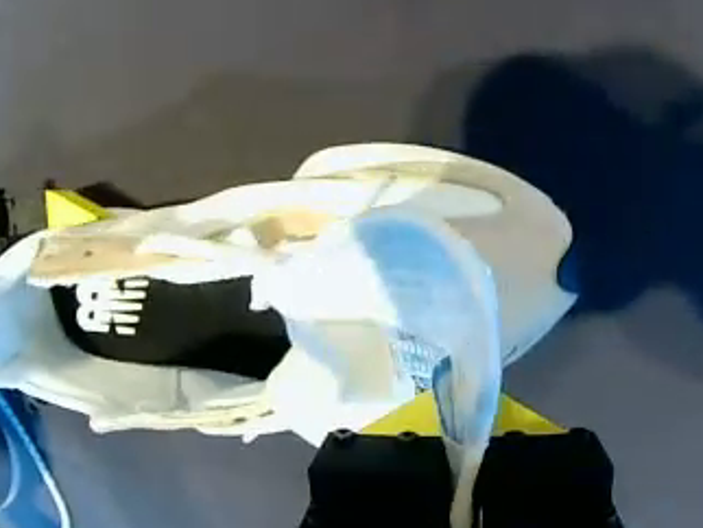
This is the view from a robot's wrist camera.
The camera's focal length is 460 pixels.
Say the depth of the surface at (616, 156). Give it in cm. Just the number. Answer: 17.3
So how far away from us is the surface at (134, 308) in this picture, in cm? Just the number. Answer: 21.7
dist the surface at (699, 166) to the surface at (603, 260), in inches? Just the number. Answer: 2.6
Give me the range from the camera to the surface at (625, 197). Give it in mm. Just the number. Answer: 176
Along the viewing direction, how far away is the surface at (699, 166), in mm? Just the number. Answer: 162
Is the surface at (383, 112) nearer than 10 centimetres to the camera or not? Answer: no
